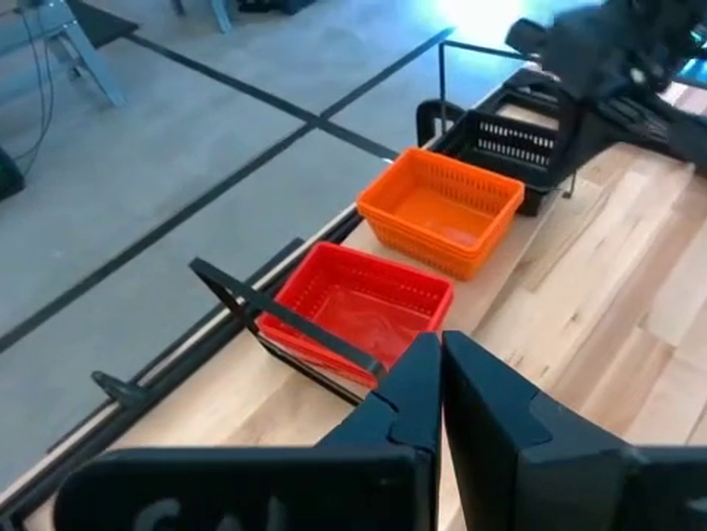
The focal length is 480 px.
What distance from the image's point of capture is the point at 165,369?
22.22 inches

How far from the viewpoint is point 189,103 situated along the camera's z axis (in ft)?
9.173

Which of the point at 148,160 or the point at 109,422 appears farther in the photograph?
the point at 148,160

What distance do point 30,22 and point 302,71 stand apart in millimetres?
1343

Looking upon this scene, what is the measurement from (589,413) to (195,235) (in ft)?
6.064

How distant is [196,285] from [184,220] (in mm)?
404

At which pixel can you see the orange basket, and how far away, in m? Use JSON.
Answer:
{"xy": [445, 217], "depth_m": 0.572}

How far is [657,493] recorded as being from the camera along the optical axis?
0.034m

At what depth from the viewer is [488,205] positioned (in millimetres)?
551

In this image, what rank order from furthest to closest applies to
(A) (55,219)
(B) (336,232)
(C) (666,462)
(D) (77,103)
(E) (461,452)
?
(D) (77,103)
(A) (55,219)
(B) (336,232)
(E) (461,452)
(C) (666,462)

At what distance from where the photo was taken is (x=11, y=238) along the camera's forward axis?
225.8 centimetres

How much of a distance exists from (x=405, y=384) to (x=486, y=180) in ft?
1.605

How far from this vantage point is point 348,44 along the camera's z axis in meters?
2.994

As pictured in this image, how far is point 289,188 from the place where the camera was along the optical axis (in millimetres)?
2136

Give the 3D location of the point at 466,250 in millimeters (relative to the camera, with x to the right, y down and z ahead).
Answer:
(116, -16, 481)

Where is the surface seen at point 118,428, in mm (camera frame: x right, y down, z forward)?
(-251, 175, 530)

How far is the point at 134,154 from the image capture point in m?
2.547

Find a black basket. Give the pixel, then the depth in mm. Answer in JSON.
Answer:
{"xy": [517, 143], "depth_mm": 638}

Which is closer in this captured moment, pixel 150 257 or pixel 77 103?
pixel 150 257
